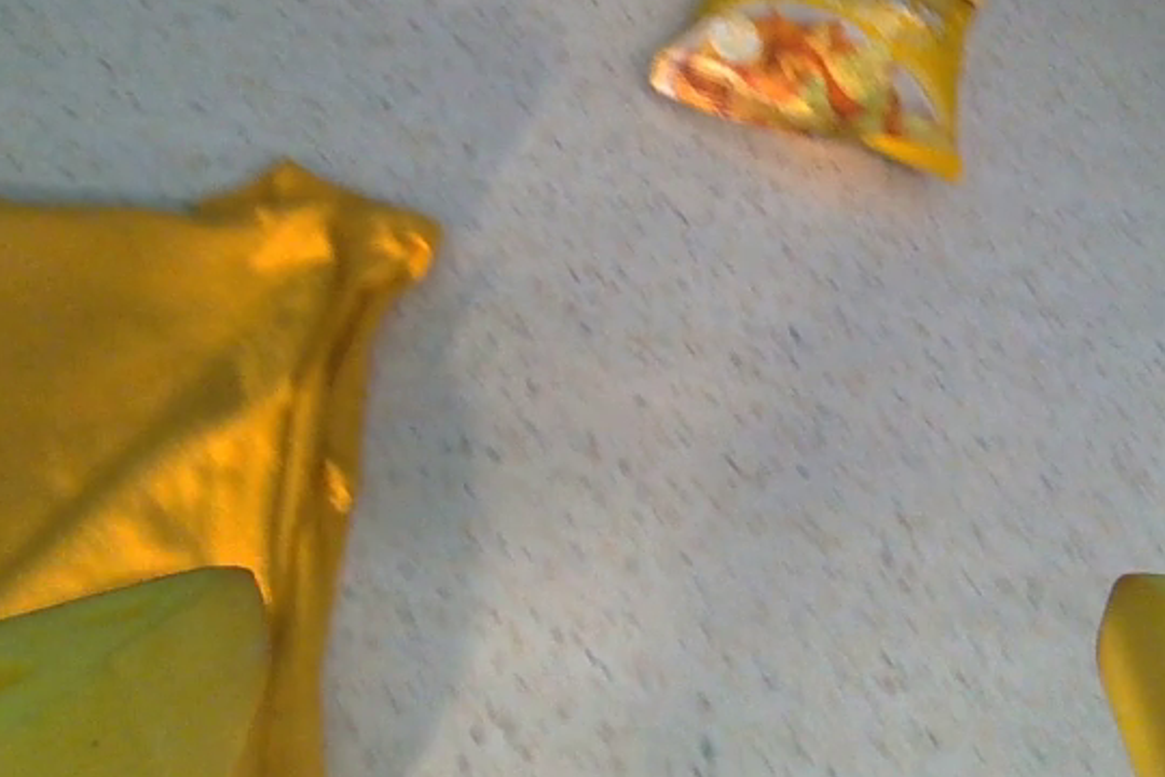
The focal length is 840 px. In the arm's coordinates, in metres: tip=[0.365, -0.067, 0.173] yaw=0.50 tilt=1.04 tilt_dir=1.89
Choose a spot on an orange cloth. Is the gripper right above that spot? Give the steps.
Orange cloth: at (173, 359)
Spot straight below the gripper: (515, 731)
Gap right in the picture ≈ -0.103 m
Gap up in the picture ≈ 0.086 m
Picture right, in the arm's axes = (cos(yaw), sin(yaw)) = (cos(0.50), sin(0.50)) = (0.878, 0.479)
Picture up, in the arm's axes = (-sin(yaw), cos(yaw)) = (-0.479, 0.878)
Move = gap right × picture right + gap up × picture up = -0.103 × (0.878, 0.479) + 0.086 × (-0.479, 0.878) = (-0.132, 0.026) m
Target = tip + move = (0.365, -0.067) + (-0.132, 0.026) = (0.233, -0.041) m
Distance to move = √((-0.132)² + 0.026²) = 0.135 m
Lined up (within 0.02 m)? 0.135 ≥ 0.02, so no
